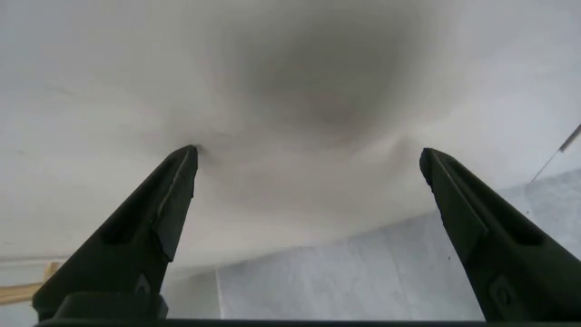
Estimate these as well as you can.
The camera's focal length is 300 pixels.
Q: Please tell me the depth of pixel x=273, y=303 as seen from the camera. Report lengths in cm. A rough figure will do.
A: 82 centimetres.
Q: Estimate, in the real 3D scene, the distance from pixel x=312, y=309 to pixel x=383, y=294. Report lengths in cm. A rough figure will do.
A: 19 centimetres.
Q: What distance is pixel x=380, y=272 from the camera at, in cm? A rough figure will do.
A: 67 centimetres.
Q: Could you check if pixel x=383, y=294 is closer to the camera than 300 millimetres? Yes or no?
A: No.
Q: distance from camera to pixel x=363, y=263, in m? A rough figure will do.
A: 0.70 metres.
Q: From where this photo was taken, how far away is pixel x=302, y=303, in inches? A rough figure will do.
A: 30 inches.
